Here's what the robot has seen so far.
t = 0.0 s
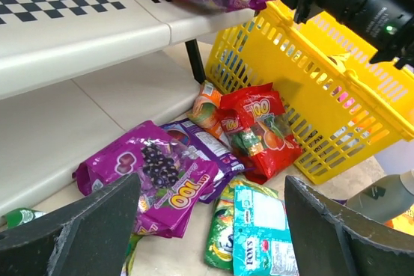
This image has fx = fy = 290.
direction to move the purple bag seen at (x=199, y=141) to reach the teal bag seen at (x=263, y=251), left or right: right
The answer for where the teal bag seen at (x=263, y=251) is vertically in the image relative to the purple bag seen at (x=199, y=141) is down.
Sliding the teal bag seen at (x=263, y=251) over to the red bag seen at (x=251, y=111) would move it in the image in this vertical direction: up.
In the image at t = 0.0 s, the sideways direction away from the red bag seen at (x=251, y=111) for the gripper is left.
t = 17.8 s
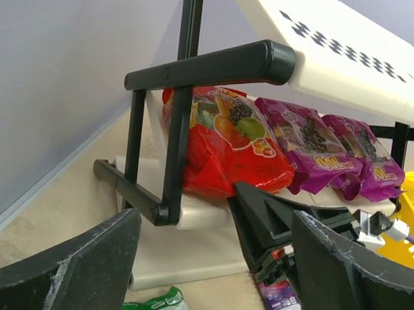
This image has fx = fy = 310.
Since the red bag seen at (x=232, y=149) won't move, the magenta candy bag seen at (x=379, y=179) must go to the left in the image to meet it.
